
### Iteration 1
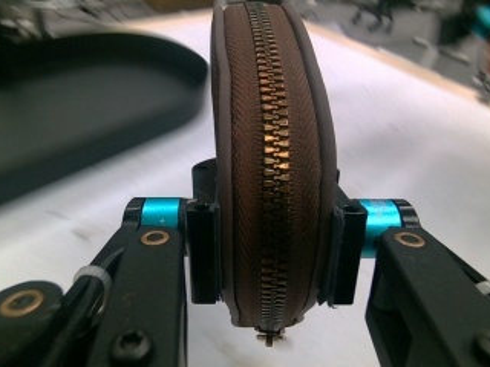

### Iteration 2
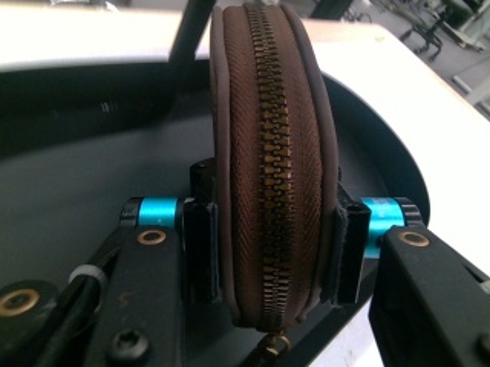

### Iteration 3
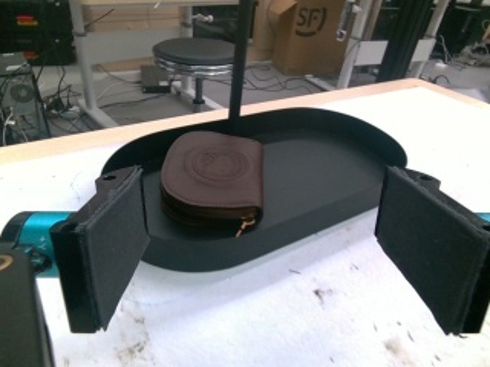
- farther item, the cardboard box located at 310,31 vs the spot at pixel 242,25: The cardboard box located at 310,31
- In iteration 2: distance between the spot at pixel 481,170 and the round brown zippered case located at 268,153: 14.9 in
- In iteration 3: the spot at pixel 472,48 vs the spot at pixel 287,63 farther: The spot at pixel 472,48
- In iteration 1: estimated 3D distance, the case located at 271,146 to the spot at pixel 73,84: 11.4 in
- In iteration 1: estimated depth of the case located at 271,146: 3.1 in
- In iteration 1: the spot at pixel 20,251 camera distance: 6.8 in
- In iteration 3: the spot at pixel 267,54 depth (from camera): 106.8 in
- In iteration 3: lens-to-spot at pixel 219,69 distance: 42.3 in
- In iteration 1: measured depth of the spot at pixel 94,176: 8.8 in
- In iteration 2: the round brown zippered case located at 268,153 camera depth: 3.1 in
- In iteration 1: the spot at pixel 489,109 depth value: 17.9 in
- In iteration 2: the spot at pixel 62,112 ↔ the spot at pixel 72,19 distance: 4.2 in
